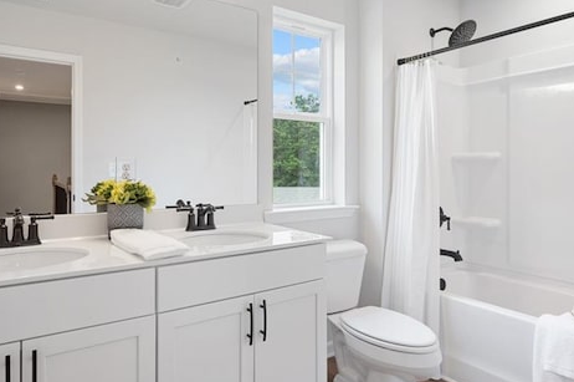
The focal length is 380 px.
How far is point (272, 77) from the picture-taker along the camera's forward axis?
7.33 ft

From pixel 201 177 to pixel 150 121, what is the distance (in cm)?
39

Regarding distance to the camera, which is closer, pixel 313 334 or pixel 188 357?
pixel 188 357

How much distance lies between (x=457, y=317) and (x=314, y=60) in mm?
1814

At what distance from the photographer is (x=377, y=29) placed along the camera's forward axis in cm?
253

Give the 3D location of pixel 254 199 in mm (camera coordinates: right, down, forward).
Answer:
(-194, 45, 2152)

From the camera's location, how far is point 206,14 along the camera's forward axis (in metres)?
1.93

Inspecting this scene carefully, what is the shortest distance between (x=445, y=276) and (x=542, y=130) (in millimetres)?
1198

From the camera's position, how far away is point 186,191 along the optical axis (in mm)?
1902

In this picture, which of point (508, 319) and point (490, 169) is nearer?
point (508, 319)

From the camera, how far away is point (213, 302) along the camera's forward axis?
4.58 feet

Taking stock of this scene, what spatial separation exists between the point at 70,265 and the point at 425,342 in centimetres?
152

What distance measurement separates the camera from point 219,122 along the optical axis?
2018 millimetres

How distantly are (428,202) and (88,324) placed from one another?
1.98 metres

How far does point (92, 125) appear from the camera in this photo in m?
1.60

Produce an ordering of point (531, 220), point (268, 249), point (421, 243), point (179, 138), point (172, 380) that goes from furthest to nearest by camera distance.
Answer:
point (531, 220), point (421, 243), point (179, 138), point (268, 249), point (172, 380)

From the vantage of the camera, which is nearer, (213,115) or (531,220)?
(213,115)

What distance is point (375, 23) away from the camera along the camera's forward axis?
100 inches

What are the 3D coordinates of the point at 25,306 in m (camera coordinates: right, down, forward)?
(-0.73, 0.32, 1.01)

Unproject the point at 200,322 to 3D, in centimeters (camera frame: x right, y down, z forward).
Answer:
(-32, 47, 138)

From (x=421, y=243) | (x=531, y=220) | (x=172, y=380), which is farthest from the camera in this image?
(x=531, y=220)

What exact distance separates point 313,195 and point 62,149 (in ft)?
5.19

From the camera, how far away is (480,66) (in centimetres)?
302
